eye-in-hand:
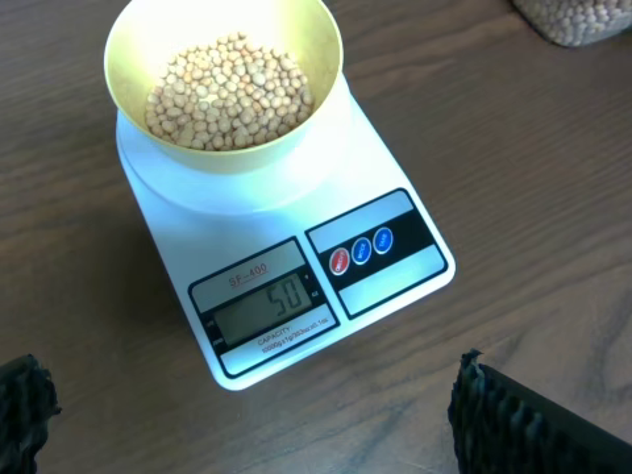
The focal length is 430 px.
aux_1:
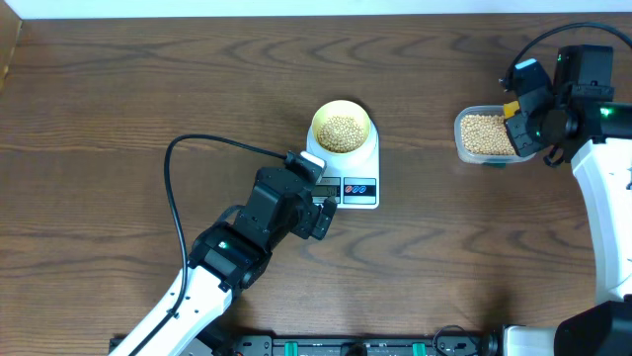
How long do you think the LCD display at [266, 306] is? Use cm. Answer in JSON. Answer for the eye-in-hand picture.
{"answer_cm": 5.1}

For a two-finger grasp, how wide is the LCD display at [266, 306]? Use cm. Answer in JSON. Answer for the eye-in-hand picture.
{"answer_cm": 2.0}

